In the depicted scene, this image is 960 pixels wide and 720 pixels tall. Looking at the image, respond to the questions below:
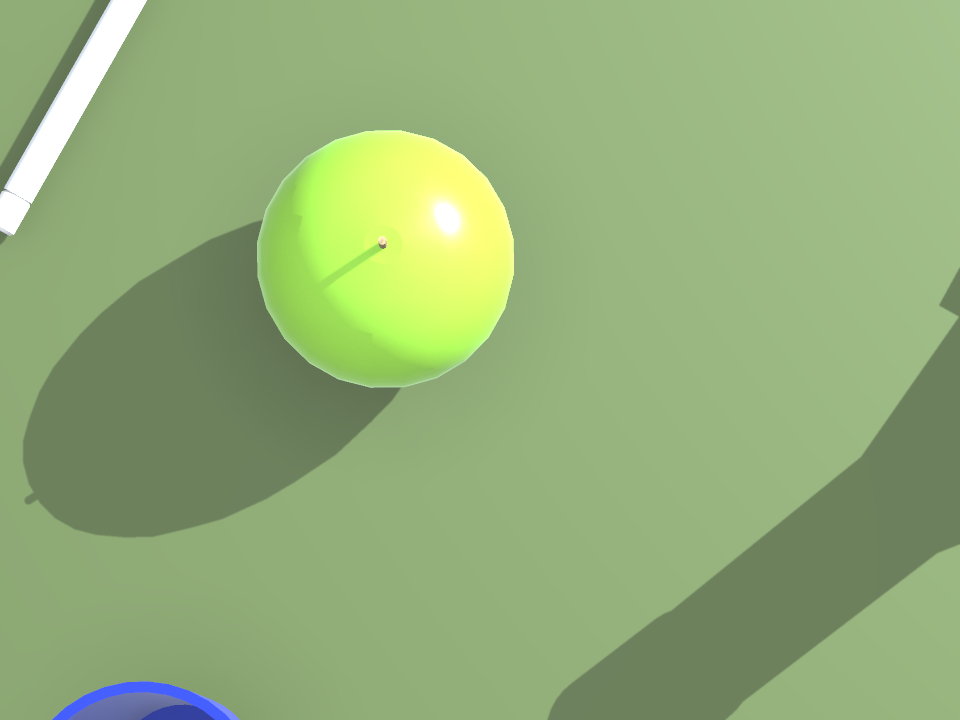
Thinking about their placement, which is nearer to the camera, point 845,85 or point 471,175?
point 471,175

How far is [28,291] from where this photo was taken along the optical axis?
0.797 meters

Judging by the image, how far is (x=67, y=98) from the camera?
79.1 centimetres

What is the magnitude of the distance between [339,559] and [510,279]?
11.2 cm

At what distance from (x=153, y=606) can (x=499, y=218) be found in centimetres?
17.2

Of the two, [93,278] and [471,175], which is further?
[93,278]

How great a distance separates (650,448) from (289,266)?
0.463 ft

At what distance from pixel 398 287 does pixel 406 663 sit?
0.136 m

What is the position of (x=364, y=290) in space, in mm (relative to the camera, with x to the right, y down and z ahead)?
(-34, -21, 725)

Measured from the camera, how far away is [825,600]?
793mm

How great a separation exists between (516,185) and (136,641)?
19.4 centimetres

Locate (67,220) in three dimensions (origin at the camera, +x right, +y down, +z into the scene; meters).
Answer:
(-0.136, -0.046, 0.799)

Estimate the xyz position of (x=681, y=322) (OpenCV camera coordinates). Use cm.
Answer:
(6.6, -1.2, 79.9)

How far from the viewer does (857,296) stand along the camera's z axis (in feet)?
2.627

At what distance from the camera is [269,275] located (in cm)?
74.3

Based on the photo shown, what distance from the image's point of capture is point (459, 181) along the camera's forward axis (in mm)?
739

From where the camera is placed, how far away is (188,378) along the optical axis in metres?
0.795

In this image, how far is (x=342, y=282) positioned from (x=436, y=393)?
82mm

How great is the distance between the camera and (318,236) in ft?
2.390

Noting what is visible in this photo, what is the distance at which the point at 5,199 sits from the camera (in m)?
0.789

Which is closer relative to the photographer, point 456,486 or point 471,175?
point 471,175
